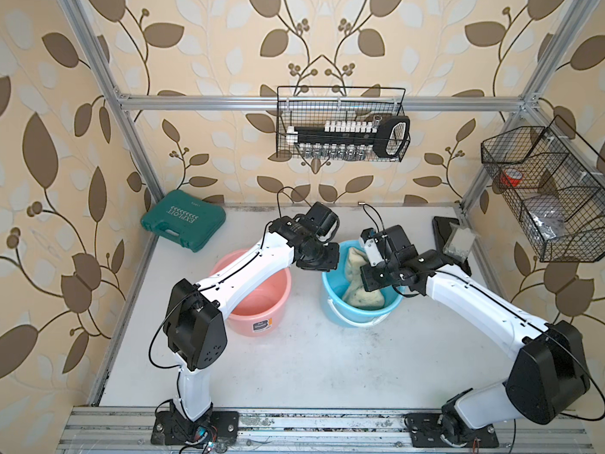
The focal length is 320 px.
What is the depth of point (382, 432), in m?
0.759
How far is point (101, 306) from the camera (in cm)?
87.9
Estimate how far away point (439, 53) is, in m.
0.842
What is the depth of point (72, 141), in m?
0.782
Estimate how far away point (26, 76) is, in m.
0.652
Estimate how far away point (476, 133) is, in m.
1.021
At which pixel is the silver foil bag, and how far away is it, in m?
(546, 212), 0.745 m
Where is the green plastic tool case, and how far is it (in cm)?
(191, 220), 110.9 cm
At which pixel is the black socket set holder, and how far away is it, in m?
(384, 137), 0.848 m
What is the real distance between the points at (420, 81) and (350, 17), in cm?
26.7
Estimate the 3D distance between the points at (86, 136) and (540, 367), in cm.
104.5
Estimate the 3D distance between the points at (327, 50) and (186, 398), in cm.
87.8
